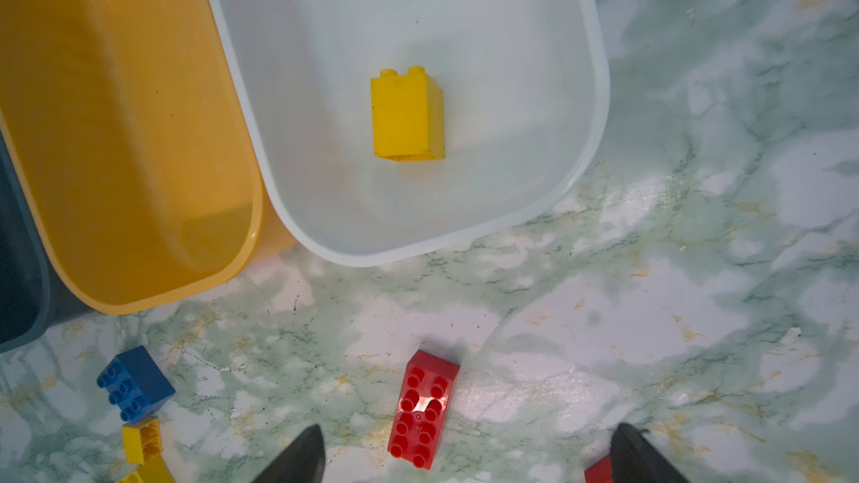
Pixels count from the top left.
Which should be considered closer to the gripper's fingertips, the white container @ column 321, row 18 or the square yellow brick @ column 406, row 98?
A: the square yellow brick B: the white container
A
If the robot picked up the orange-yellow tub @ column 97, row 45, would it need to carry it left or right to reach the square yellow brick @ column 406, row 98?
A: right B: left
A
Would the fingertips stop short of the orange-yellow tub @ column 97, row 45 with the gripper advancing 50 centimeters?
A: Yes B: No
B
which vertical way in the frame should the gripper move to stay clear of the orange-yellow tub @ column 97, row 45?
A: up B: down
B
